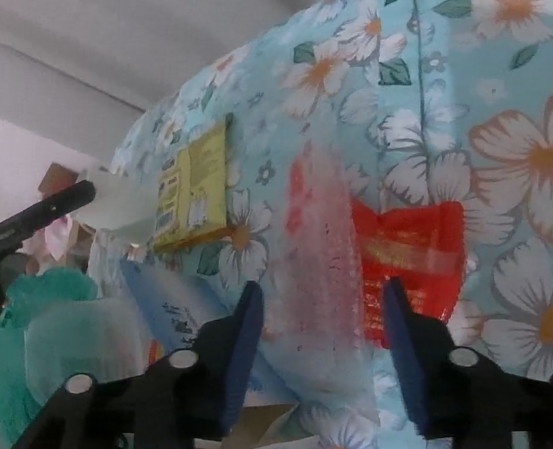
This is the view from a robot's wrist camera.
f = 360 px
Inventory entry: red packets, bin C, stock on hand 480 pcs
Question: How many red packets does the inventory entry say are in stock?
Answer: 480 pcs

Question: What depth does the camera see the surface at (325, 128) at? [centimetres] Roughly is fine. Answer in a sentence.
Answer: I'd estimate 21 centimeters.

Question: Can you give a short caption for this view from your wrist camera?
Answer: Colourful items on a blue floral cloth

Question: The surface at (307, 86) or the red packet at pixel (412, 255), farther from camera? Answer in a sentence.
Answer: The surface at (307, 86) is deeper.

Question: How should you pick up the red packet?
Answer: Pinch it gently by its edges.

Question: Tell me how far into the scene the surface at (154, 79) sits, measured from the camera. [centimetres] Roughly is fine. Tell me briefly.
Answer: Around 126 centimeters.

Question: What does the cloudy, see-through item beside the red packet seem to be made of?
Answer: It seems to be made of thin plastic.

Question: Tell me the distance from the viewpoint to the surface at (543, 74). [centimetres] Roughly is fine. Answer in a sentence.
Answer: The camera is 13 centimeters from the surface at (543, 74).

